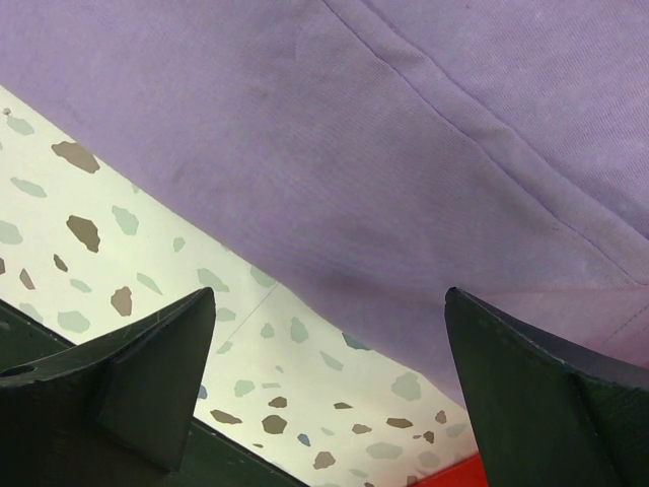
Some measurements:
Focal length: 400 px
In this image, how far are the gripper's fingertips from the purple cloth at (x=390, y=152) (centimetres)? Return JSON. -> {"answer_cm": 5.8}
